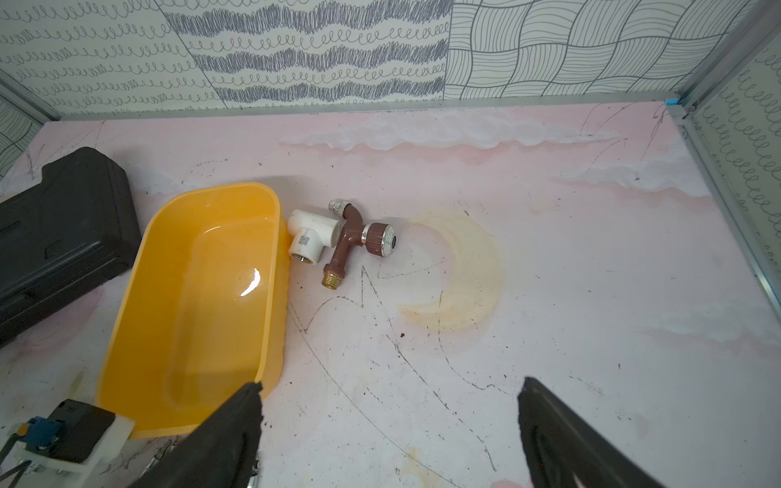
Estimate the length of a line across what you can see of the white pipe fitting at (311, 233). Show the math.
Real size ~ 5.7 cm
Edge pixels: (304, 262), (317, 215)
Apparent size = sqrt((317 - 304)**2 + (262 - 215)**2) = 49 px
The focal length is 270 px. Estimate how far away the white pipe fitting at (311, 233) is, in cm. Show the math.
Depth = focal length * real size / apparent size = 270 * 5.7 / 49 = 31.4 cm
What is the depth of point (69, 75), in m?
0.487
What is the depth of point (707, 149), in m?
0.428
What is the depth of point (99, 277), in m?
0.355
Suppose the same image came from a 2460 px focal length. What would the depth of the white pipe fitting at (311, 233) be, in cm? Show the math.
Depth = focal length * real size / apparent size = 2460 * 5.7 / 49 = 286.2 cm
